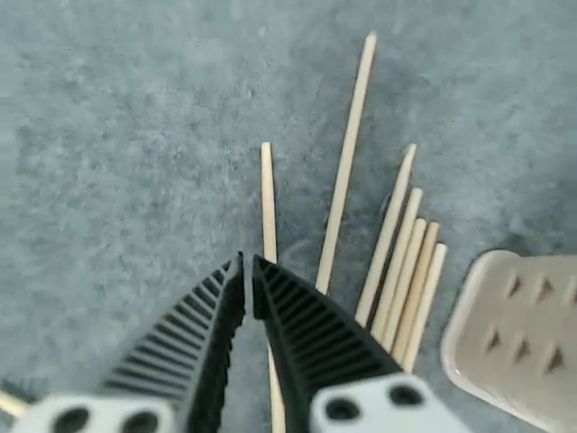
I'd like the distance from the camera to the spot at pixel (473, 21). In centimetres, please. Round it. approximately 23 cm
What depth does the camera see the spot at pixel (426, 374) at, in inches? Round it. approximately 8 in
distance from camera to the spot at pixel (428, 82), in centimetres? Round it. approximately 22 cm
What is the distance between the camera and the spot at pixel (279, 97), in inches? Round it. approximately 8 in
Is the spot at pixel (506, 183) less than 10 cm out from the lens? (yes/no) no
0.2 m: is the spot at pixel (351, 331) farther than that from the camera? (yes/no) no
